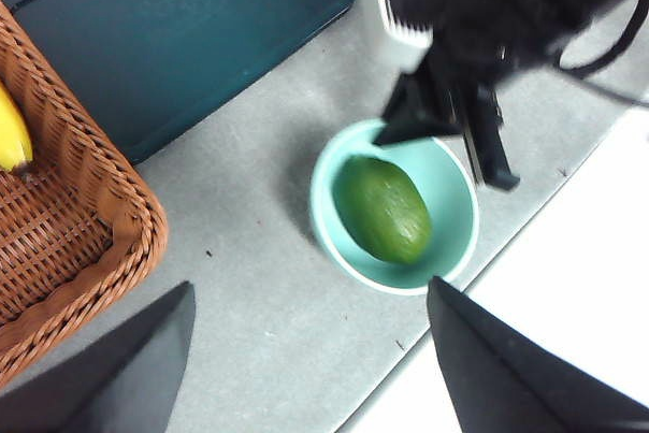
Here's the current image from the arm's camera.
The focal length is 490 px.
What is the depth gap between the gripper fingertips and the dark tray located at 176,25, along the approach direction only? 31 cm
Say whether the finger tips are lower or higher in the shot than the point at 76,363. higher
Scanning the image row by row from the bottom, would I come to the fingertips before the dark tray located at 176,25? yes
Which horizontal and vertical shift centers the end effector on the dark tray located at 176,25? 11 cm left, 5 cm up
